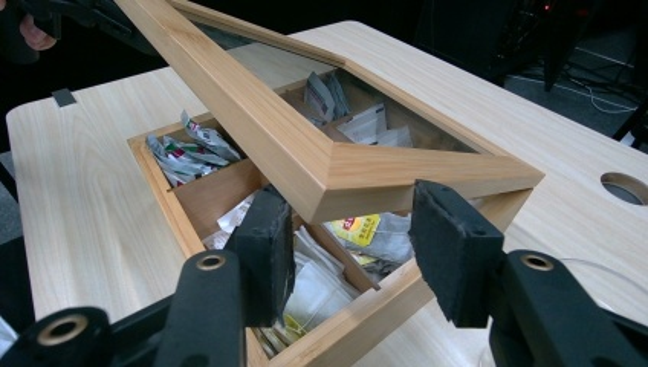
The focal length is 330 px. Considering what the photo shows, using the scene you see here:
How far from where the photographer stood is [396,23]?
5.272 ft

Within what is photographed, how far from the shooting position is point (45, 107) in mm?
437

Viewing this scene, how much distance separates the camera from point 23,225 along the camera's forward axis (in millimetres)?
302

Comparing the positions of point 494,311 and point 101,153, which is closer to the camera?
point 494,311

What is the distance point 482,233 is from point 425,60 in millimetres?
554

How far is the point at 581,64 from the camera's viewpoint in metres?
1.933

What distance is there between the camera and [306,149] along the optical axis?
0.300ft

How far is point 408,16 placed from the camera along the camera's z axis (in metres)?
1.627

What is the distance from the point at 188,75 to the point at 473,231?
12.8 cm

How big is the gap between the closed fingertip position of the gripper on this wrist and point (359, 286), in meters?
0.103

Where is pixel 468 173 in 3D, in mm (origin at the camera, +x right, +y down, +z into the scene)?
(71, -5, 162)

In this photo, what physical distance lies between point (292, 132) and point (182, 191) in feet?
0.559

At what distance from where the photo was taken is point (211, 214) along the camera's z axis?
0.883 ft

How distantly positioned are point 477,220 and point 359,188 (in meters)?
0.028

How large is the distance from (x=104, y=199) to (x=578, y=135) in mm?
555

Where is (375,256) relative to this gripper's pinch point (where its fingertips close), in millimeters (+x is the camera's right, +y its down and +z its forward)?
(26, 43, 111)

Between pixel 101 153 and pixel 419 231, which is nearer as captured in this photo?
pixel 419 231

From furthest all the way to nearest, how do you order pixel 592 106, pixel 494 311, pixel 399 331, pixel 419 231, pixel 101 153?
pixel 592 106 > pixel 101 153 > pixel 399 331 > pixel 419 231 > pixel 494 311

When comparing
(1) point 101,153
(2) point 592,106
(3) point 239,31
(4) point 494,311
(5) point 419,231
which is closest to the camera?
(4) point 494,311

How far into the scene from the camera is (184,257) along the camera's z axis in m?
0.281

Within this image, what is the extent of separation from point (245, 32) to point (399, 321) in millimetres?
252

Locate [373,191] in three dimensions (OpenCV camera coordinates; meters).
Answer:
(0.014, 0.002, 0.090)

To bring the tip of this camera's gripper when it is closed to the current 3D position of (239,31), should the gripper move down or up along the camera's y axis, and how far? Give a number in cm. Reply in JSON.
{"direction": "up", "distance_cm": 12.8}

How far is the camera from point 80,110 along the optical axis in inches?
17.02

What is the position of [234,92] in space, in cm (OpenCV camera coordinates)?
(-3.0, -3.1, 11.2)

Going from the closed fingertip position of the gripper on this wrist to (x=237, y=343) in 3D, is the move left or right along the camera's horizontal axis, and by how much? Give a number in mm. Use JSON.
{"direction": "left", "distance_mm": 21}

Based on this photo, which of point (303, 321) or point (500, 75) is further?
point (500, 75)
